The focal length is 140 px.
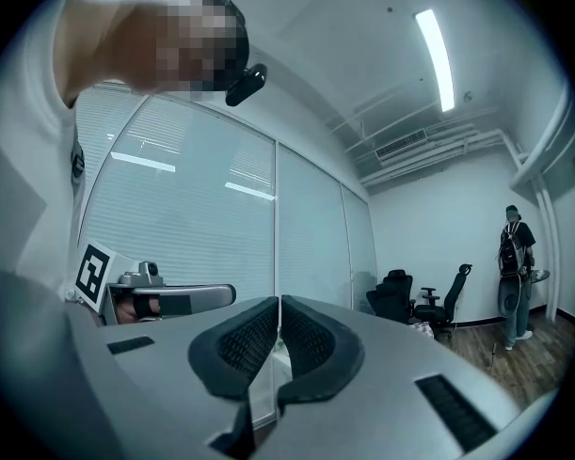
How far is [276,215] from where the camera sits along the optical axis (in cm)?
103.3

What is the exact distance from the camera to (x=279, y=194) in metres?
1.096

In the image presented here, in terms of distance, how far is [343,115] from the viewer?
1816 mm

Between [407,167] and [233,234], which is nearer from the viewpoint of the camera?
[233,234]

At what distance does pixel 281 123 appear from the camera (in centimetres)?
133.1

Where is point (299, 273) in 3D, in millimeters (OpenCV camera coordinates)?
(96, 337, 1080)

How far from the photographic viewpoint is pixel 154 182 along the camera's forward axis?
55.8cm

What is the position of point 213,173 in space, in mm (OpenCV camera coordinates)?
(-465, -353, 787)

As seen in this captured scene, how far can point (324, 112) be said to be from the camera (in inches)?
74.74

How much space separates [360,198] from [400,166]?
2.977ft

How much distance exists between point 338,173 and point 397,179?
1.586 meters

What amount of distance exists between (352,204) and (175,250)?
219.0 cm

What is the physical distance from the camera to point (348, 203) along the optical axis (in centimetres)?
196.7

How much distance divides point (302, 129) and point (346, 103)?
93.7cm

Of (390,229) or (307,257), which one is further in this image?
(390,229)

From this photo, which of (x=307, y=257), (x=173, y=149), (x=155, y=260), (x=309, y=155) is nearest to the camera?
(x=155, y=260)

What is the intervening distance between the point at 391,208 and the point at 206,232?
3.051m

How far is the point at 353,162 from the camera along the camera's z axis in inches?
101.92

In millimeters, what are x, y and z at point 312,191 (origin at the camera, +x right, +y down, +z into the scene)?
(263, -396, 1417)

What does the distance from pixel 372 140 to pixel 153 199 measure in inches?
127.87

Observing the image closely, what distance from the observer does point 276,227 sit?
39.87 inches

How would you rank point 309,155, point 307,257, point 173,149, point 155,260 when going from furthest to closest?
point 309,155, point 307,257, point 173,149, point 155,260
